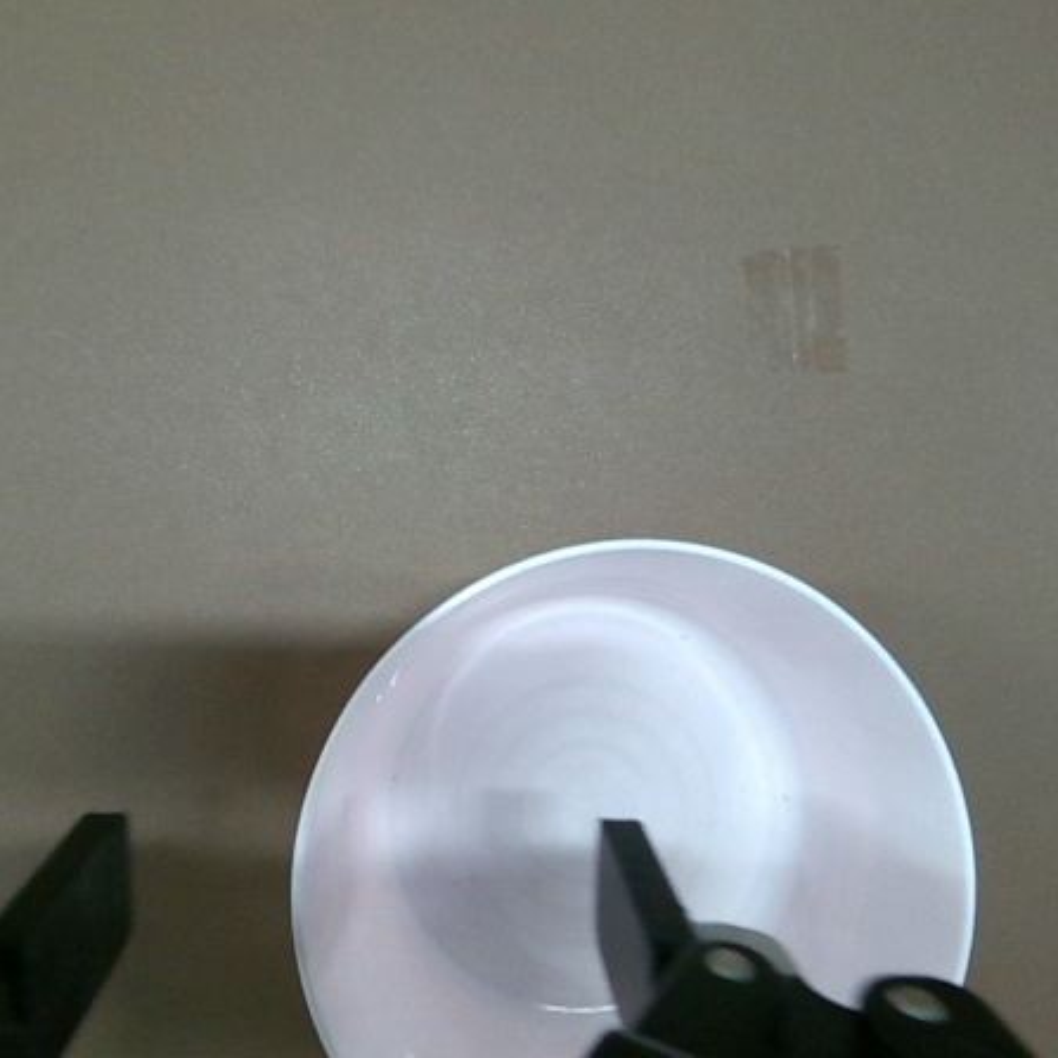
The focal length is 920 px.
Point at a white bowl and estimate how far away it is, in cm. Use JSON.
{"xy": [668, 685], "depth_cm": 19.6}
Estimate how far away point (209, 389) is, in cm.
19.7
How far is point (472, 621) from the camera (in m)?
0.191
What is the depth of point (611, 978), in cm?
13.7
